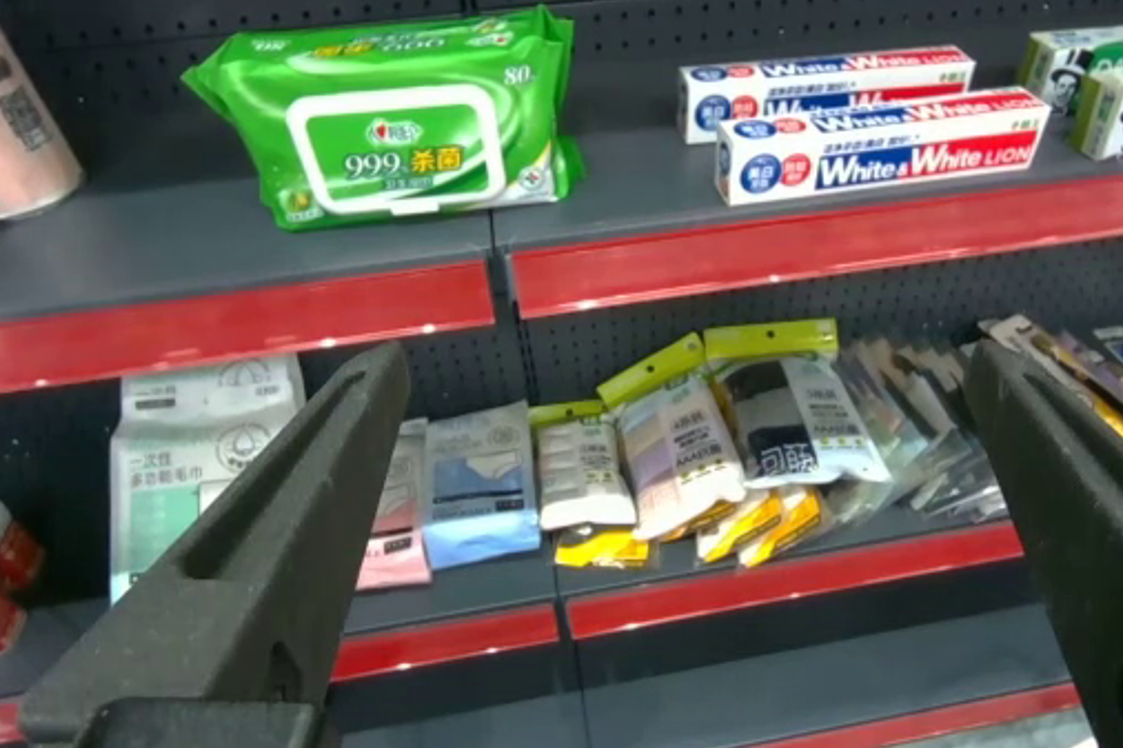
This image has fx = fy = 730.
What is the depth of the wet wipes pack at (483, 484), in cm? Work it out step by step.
Real size ~ 10.9 cm
Edges: (429, 490), (533, 480)
Apparent size = sqrt((533 - 429)**2 + (490 - 480)**2) = 104 px
Distance = focal length * real size / apparent size = 730 * 10.9 / 104 = 76.5 cm
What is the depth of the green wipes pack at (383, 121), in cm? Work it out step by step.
Real size ~ 18.1 cm
Edges: (241, 134), (559, 106)
Apparent size = sqrt((559 - 241)**2 + (134 - 106)**2) = 319 px
Distance = focal length * real size / apparent size = 730 * 18.1 / 319 = 41.4 cm
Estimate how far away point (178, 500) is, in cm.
70.8
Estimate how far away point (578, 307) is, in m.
0.444
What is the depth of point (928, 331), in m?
0.934
